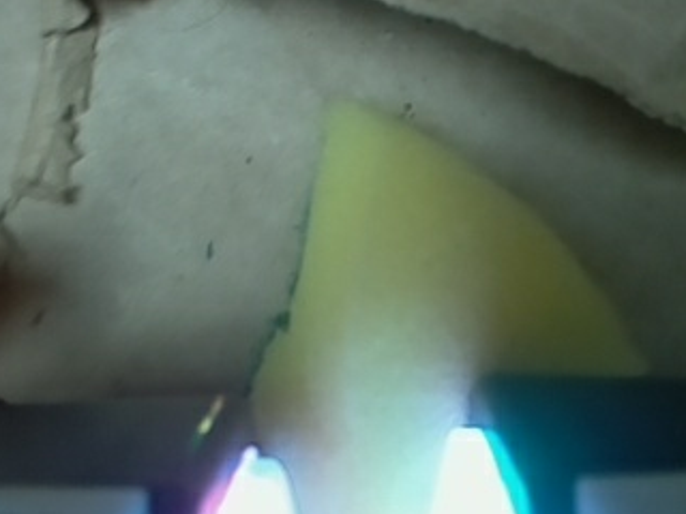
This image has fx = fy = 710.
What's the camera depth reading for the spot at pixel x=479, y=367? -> approximately 84 millimeters
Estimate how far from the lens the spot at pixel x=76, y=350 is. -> approximately 85 millimeters
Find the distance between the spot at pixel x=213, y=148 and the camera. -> approximately 84 millimeters
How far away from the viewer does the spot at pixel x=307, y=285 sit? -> approximately 85 millimeters
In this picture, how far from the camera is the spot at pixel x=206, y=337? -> approximately 85 millimeters
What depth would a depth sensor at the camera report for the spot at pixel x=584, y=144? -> approximately 85 millimeters
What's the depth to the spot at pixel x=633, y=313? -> approximately 86 millimeters
